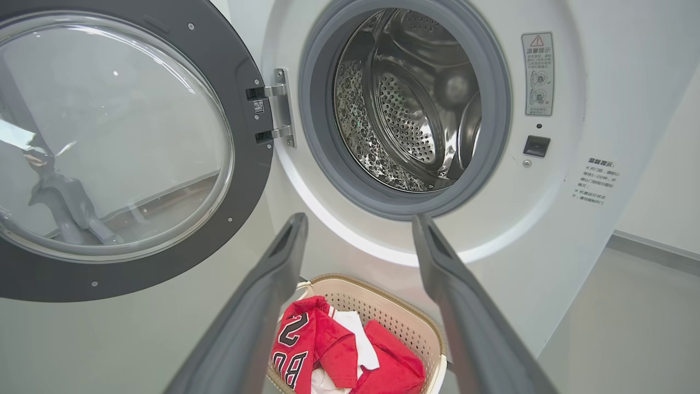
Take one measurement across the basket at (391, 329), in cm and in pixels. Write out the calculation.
Real size ≈ 26.1 cm
Endpoints: (320, 275), (445, 371)
Size in the image = √((445 − 320)² + (371 − 275)²) = 158 px
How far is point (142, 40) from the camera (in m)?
0.30
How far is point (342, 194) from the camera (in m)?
0.46
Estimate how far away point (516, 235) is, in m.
0.31
